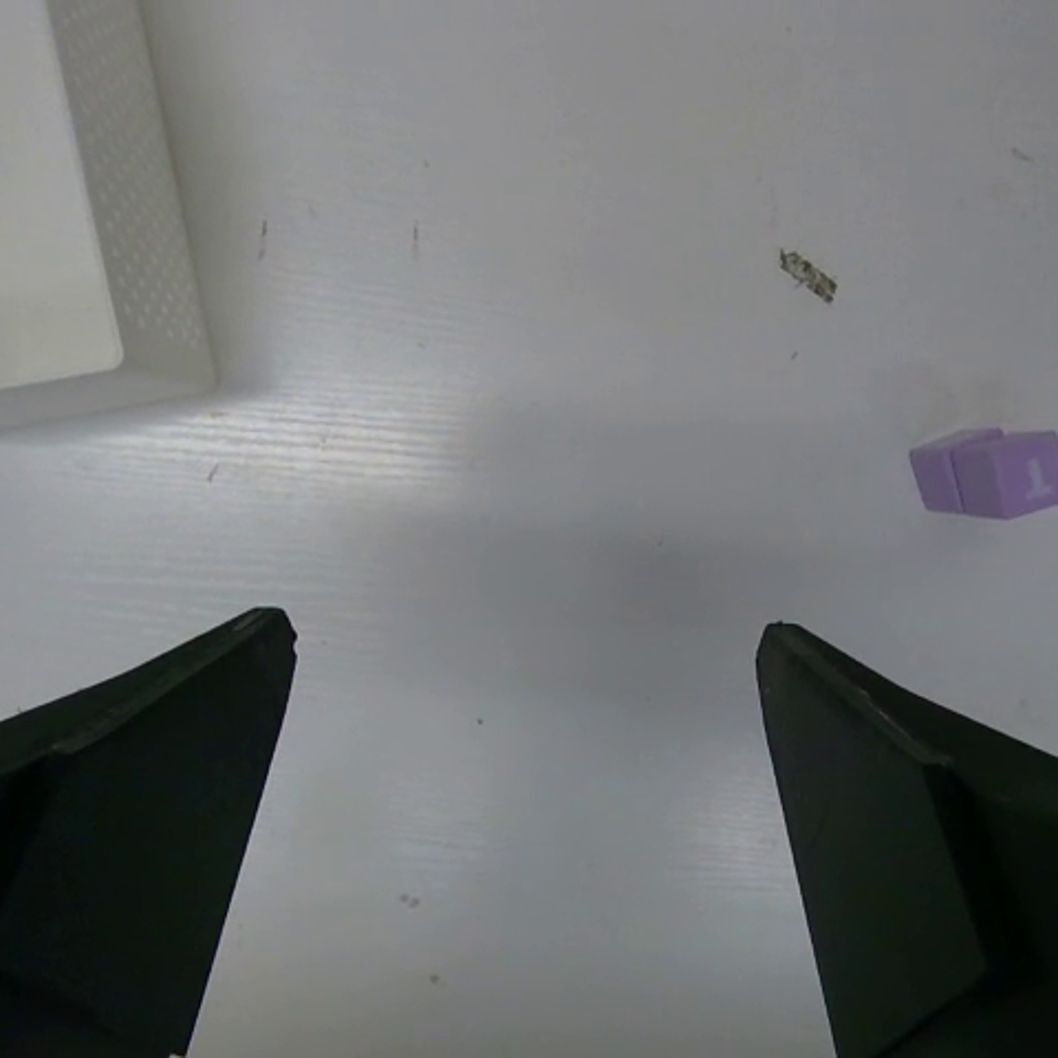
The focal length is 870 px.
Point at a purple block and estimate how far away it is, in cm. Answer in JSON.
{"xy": [1008, 474], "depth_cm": 34.3}
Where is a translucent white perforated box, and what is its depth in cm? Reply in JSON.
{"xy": [23, 292], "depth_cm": 35.8}
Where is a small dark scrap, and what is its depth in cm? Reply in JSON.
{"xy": [803, 270], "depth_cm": 38.8}
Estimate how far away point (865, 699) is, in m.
0.103
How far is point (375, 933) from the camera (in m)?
0.396
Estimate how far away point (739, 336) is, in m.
0.388
